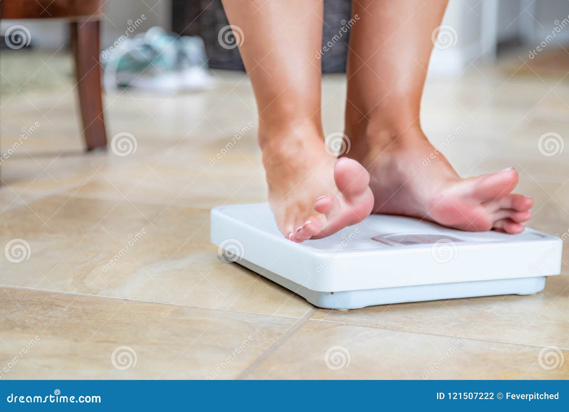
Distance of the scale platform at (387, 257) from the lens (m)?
0.996 m
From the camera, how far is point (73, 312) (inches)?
39.1 in
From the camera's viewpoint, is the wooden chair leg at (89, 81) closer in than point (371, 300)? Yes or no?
no
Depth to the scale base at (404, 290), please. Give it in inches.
40.1 in
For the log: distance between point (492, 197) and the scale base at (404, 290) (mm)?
131 mm
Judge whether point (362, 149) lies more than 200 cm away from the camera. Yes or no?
no
